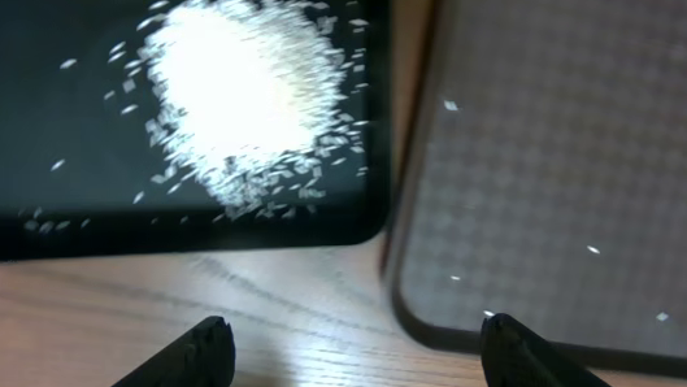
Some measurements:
The straight-line distance between the gripper tips and the black tray at x=31, y=11 is 266 mm.
